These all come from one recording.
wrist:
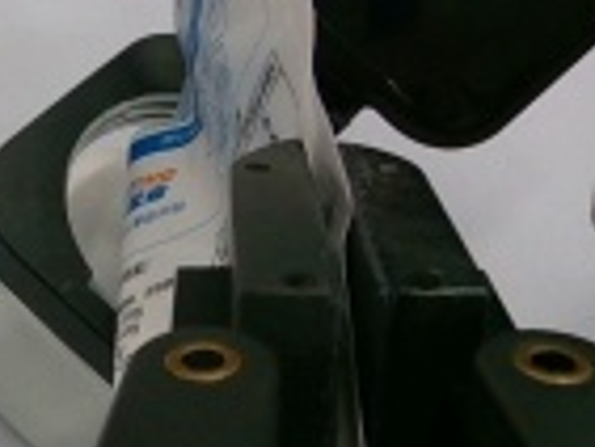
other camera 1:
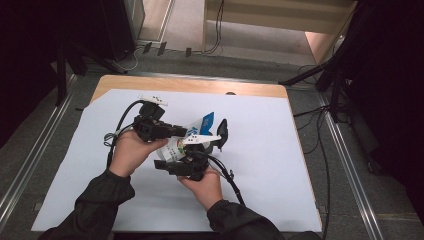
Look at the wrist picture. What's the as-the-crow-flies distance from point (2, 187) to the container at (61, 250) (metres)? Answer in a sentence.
The Euclidean distance from point (2, 187) to the container at (61, 250) measures 0.017 m.
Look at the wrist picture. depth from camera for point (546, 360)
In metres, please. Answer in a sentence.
The z-distance from the camera to point (546, 360) is 0.078 m.
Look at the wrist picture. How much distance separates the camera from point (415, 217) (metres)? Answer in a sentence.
The distance from the camera to point (415, 217) is 0.098 m.
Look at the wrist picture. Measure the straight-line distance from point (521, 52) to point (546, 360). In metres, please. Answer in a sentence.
Point (521, 52) and point (546, 360) sit about 0.128 m from each other.
